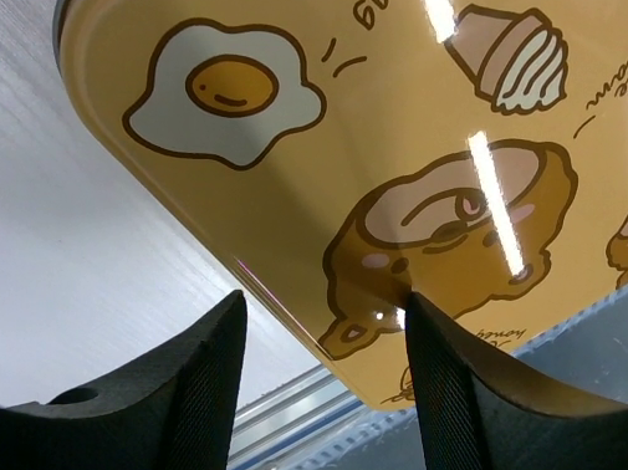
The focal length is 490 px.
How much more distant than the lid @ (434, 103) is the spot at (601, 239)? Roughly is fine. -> 5 centimeters farther.
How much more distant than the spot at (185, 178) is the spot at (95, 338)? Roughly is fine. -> 10 centimeters farther.
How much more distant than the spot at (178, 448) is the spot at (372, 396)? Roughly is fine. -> 10 centimeters farther.
